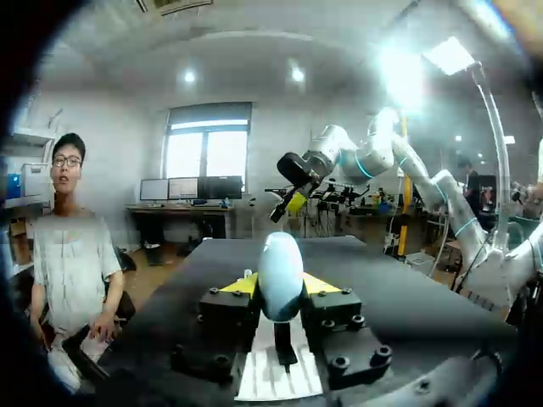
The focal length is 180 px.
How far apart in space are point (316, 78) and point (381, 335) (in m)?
2.82

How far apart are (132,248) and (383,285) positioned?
123.41 inches

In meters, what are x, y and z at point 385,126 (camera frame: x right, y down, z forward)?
(0.364, -0.277, 0.489)

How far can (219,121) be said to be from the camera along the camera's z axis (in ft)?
8.95

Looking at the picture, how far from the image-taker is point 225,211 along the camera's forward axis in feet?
6.69

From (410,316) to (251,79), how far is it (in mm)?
2846

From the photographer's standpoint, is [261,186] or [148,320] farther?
[261,186]

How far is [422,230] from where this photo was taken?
5.668 feet

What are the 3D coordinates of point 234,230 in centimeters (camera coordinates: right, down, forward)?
(-71.1, 36.1, 274.9)

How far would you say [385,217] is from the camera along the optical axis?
1588 mm

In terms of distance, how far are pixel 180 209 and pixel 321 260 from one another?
196.7 centimetres

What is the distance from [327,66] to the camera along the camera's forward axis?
1.75 m

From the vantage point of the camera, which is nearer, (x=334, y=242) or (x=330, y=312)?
(x=330, y=312)

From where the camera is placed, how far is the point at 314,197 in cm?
226.0

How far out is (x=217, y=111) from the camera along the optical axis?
262.5 centimetres

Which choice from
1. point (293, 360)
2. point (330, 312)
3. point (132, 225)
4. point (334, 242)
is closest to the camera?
point (330, 312)

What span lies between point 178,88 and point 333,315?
3.03m

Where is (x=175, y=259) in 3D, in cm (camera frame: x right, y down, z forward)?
(-144.7, 71.7, 209.9)

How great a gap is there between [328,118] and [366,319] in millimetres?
3251

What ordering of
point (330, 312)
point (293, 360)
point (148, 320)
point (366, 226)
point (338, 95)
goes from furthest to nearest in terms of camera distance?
point (338, 95)
point (366, 226)
point (148, 320)
point (293, 360)
point (330, 312)

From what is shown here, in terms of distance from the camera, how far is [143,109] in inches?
81.45

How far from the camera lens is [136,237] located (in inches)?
85.98

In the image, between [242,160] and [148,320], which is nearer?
[148,320]
